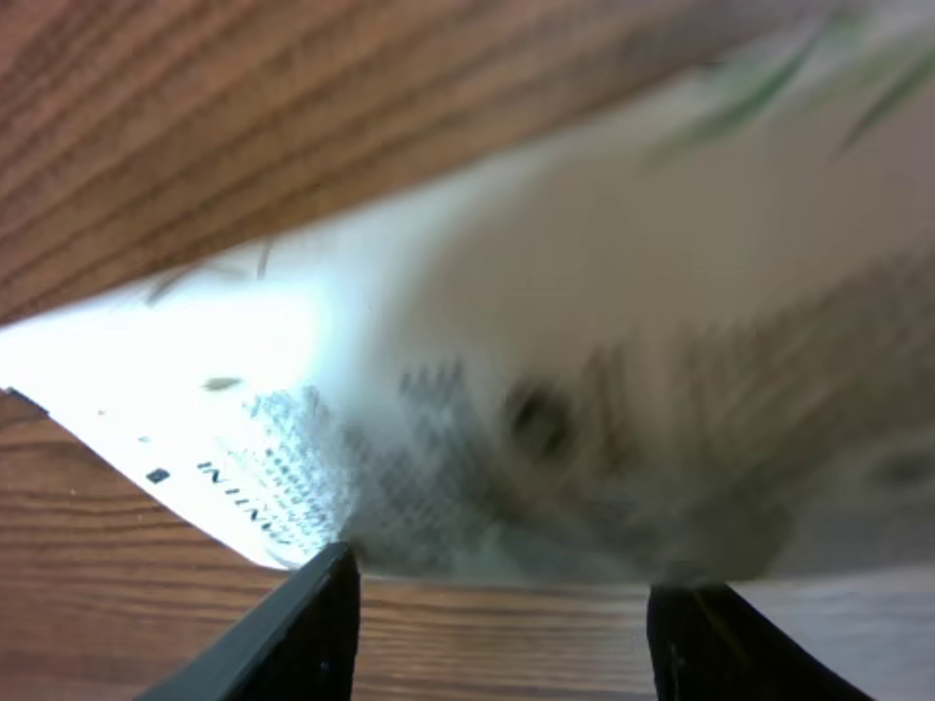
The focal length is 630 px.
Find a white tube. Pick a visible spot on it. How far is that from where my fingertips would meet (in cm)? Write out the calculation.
Where the fingertips would meet: pixel (499, 579), depth ≈ 9.5 cm
White tube: pixel (711, 349), depth ≈ 9.9 cm
Forward = object depth - fingertip depth = 9.9 - 9.5 = 0.4 cm
Right of the fingertips ≈ 3.3 cm
Down from the fingertips ≈ -3.5 cm
Total distance = sqrt(forward^2 + right^2 + down^2) = sqrt(0.4^2 + 3.3^2 + (-3.5)^2) = 4.8 cm
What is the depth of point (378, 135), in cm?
10.9
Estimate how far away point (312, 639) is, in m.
0.075
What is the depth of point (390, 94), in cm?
10.6
